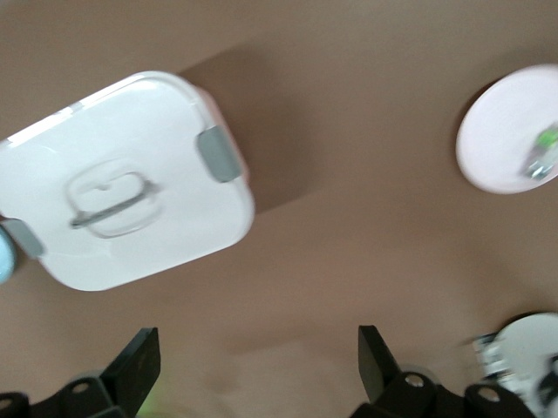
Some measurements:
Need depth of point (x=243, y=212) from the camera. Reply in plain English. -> Approximately 0.433 m.
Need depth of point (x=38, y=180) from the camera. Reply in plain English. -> Approximately 0.432 m.
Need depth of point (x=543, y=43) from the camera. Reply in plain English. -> Approximately 0.462 m.
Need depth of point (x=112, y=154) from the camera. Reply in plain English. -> Approximately 0.410 m.
